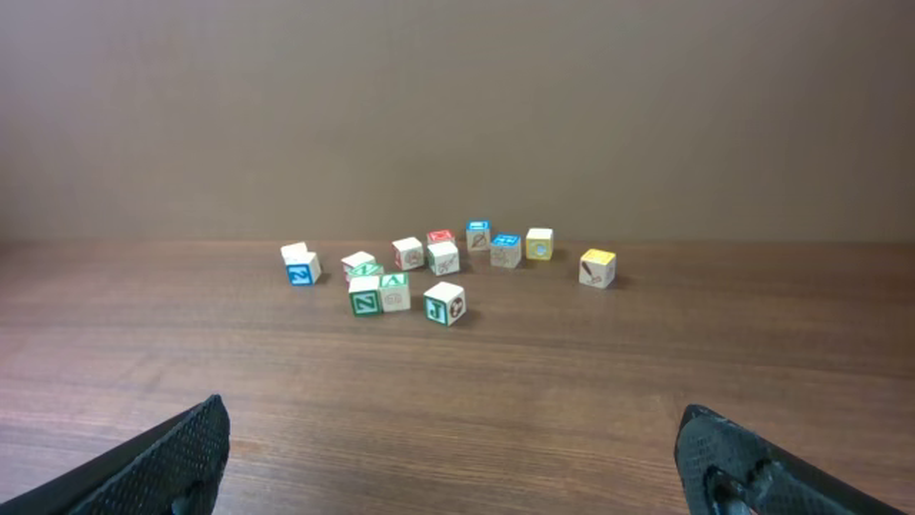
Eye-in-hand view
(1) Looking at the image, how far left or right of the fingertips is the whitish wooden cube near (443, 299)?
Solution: Approximately 1.1 cm to the left.
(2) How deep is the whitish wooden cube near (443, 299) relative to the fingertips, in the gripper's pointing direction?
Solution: About 32.5 cm, forward only.
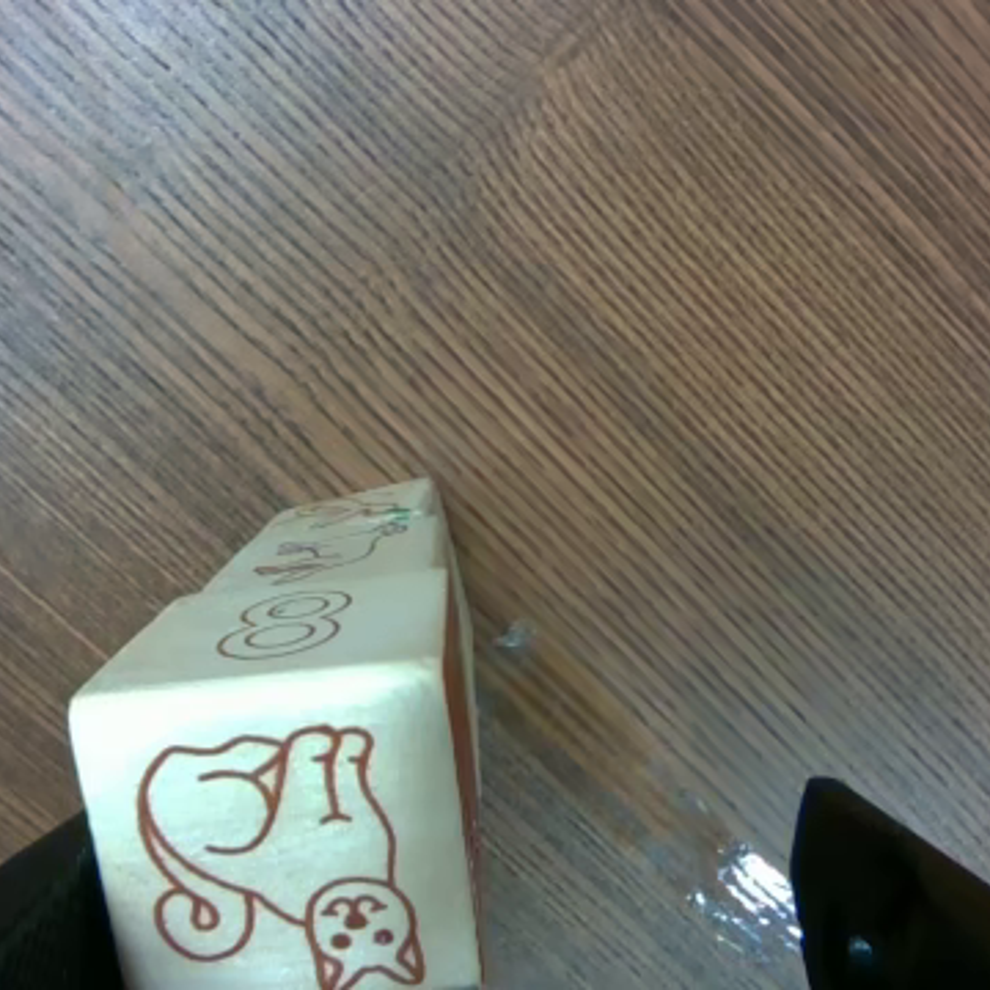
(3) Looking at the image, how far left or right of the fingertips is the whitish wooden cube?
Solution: Approximately 1.7 cm to the left.
